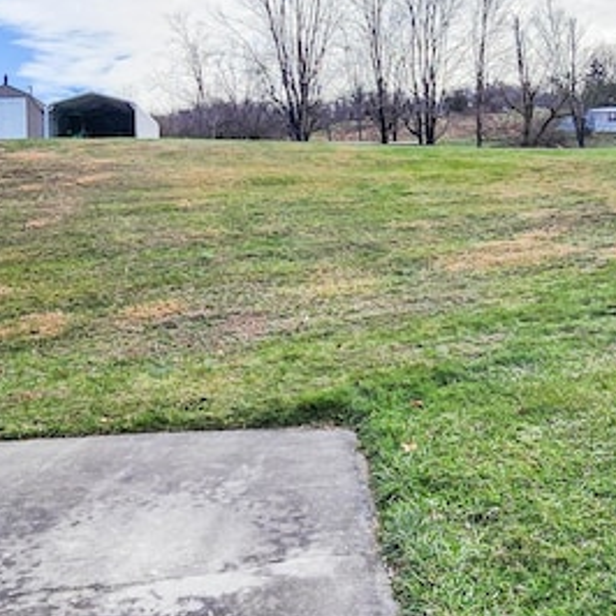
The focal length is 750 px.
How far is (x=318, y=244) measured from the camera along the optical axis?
8358 mm

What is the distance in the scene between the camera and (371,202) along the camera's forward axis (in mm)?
10963

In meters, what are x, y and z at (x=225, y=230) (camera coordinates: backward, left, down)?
(-9.40, 1.00, -1.02)

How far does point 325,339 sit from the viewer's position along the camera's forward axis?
513cm

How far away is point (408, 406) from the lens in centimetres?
381

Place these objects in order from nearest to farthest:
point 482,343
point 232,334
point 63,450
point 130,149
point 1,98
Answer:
point 63,450 < point 482,343 < point 232,334 < point 130,149 < point 1,98

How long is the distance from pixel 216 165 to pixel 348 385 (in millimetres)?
12630

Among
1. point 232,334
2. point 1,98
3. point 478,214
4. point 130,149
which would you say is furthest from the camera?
point 1,98

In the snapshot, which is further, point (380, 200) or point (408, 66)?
point (408, 66)

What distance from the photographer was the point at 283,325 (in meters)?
5.58

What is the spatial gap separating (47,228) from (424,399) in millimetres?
7586

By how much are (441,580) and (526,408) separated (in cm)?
145

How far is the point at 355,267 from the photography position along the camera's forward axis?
723 cm

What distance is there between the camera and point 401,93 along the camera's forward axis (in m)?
35.6

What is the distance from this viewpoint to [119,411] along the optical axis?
4.22 m

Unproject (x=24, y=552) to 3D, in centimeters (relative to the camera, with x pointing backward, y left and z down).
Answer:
(-263, 92, 78)

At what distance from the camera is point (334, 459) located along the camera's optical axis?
3345mm

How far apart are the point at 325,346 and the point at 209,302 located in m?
1.78

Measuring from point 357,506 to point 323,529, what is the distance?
0.74 ft

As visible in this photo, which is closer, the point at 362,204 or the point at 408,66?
the point at 362,204

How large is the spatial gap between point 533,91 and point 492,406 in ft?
122

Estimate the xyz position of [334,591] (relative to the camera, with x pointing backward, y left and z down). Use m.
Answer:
(-2.29, -0.09, 0.81)

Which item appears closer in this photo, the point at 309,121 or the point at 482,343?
the point at 482,343
